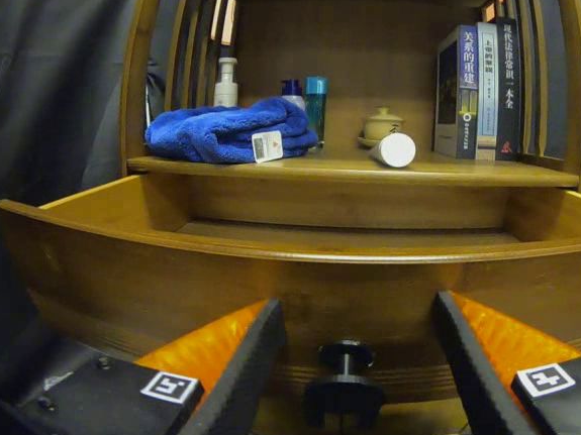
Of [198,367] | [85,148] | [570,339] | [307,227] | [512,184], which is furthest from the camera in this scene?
[85,148]

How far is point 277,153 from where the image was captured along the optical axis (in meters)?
0.375

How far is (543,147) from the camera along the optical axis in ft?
1.185

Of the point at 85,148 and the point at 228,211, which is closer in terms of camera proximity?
the point at 228,211

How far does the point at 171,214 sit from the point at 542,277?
1.400ft

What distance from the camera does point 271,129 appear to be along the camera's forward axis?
0.359 m

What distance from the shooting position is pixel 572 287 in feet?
0.430

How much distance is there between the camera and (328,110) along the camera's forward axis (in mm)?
628

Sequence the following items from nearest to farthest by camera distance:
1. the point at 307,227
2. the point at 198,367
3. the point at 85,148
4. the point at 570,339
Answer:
the point at 198,367 < the point at 570,339 < the point at 307,227 < the point at 85,148

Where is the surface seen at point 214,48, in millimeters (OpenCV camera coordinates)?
(-156, -344, 527)

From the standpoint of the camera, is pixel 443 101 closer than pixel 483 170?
No

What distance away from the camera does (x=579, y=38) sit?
8.27 inches

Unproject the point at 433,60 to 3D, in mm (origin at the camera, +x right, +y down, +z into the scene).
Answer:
(279, -361, 547)

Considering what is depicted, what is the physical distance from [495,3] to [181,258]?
68.0 centimetres

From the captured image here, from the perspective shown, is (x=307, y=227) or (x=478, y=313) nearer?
(x=478, y=313)

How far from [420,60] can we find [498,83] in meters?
0.234

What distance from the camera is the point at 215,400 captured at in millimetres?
79

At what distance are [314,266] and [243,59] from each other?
0.641m

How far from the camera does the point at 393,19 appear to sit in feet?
1.750

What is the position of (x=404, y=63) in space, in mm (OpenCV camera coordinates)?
(219, -352, 563)

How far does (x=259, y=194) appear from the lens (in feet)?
1.568

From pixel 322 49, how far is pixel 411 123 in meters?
0.255

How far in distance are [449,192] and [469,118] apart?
0.130 m
